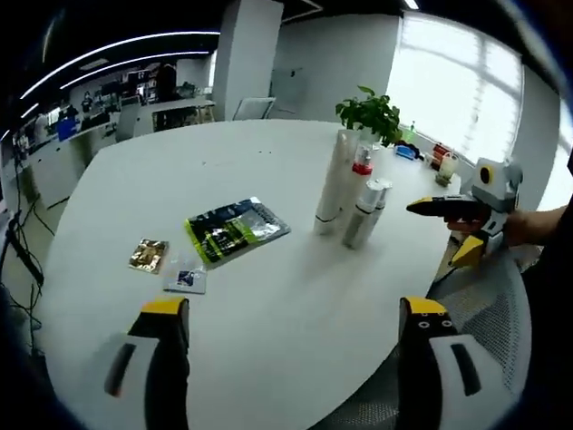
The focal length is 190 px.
### Does pixel 300,263 or pixel 188,78 sit farther from the camera?
A. pixel 300,263
B. pixel 188,78
B

### i need the depth for pixel 237,299
A. 0.436 m
B. 0.224 m
C. 0.115 m
B

### what is distance of pixel 213,201 to the camera
A. 0.213 m
B. 0.668 m
C. 1.183 m
D. 0.377 m
D

